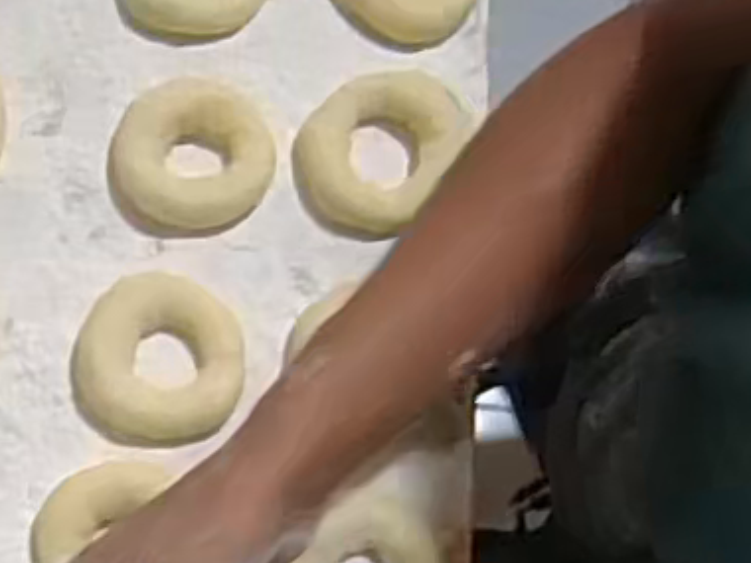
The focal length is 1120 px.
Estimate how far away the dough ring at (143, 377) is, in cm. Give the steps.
Endpoints: (158, 272), (158, 449)
Physical span ≈ 8.0 cm
Span in pixels = 449 - 272 = 177 px
Distance = focal length × physical span / span in pixels = 1120 × 8.0 / 177 = 50.6 cm
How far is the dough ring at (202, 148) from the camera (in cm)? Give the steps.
Endpoints: (107, 158), (277, 158)
Physical span ≈ 8.1 cm
Span in pixels = 277 - 107 = 170 px
Distance = focal length × physical span / span in pixels = 1120 × 8.1 / 170 = 53.4 cm
